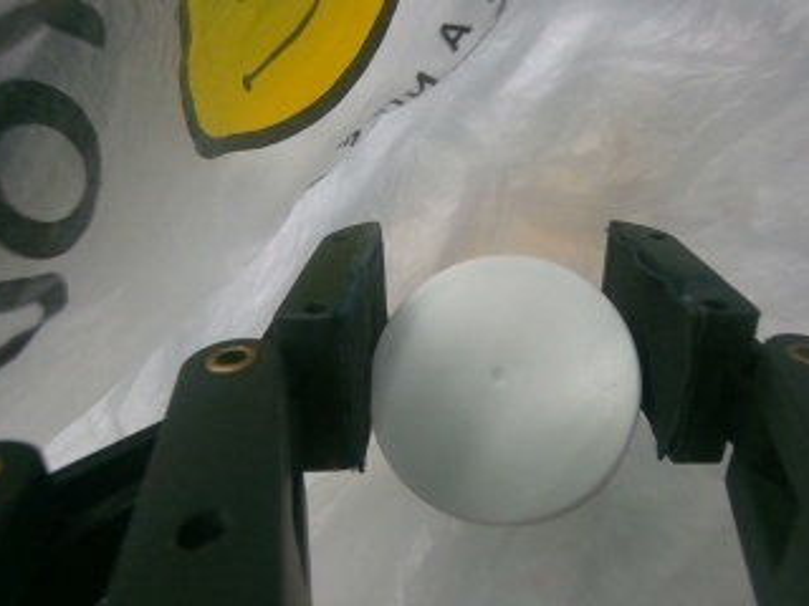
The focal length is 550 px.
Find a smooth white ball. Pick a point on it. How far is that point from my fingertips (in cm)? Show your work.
Where the fingertips would meet: pixel (490, 280), depth: about 10.8 cm
Smooth white ball: pixel (504, 385), depth: about 9.3 cm
Ahead = object depth - fingertip depth = 9.3 - 10.8 = -1.5 cm
Right of the fingertips: about 0.2 cm
Down from the fingertips: about 1.8 cm
Straight-line distance = sqrt(ahead^2 + right^2 + down^2) = sqrt((-1.5)^2 + 0.2^2 + 1.8^2) = 2.4 cm
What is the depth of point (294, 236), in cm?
23.5
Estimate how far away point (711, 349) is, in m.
0.081
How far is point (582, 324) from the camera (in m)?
0.096
